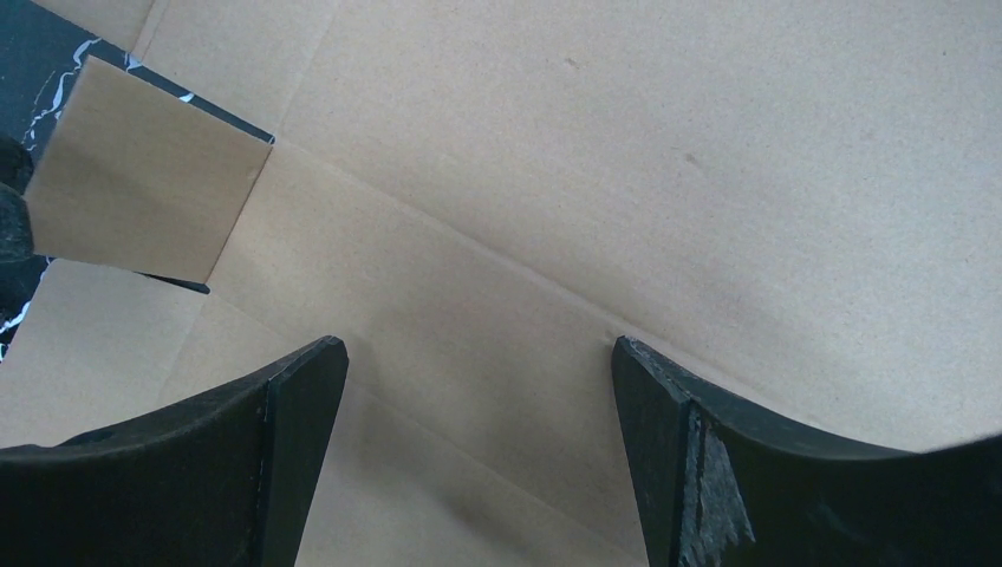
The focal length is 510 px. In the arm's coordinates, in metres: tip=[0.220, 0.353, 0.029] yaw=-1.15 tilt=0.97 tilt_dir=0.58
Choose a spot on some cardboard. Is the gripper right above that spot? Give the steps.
Cardboard: pixel (694, 176)
Going straight down, the gripper lands at: (484, 347)
Gap right in the image ≈ 0.064 m
Gap up in the image ≈ 0.049 m
Image right, in the arm's axes = (cos(yaw), sin(yaw)) = (cos(-1.15), sin(-1.15)) = (0.408, -0.913)
Image up, in the arm's axes = (-sin(yaw), cos(yaw)) = (0.913, 0.408)
Move = gap right · image right + gap up · image up = 0.064 · (0.408, -0.913) + 0.049 · (0.913, 0.408) = (0.071, -0.038) m
Target = tip + move = (0.220, 0.353) + (0.071, -0.038) = (0.291, 0.315) m
Length of the move = √(0.071² + (-0.038)²) = 0.081 m
Lined up (within 0.02 m)? 0.081 ≥ 0.02, so no
